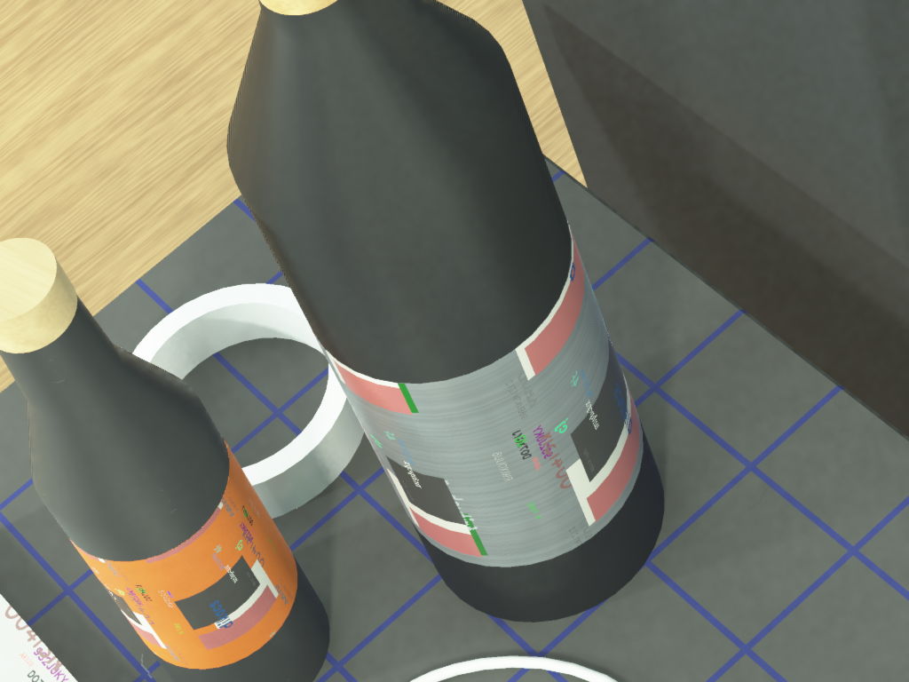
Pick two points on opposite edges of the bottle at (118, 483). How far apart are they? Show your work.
True size ≈ 5.8 cm
Edges: (58, 521), (214, 425)
Size in the image = √((214 − 58)² + (521 − 425)²) = 183 px
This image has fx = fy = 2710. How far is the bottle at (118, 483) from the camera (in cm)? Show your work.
Depth = focal length × true size ÷ size in the image = 2710 × 5.8 ÷ 183 = 85.9 cm
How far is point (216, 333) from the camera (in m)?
1.054
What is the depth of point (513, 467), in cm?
87.7
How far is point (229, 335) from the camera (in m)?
1.057
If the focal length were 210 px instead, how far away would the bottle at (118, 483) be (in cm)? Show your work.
Depth = focal length × true size ÷ size in the image = 210 × 5.8 ÷ 183 = 6.7 cm
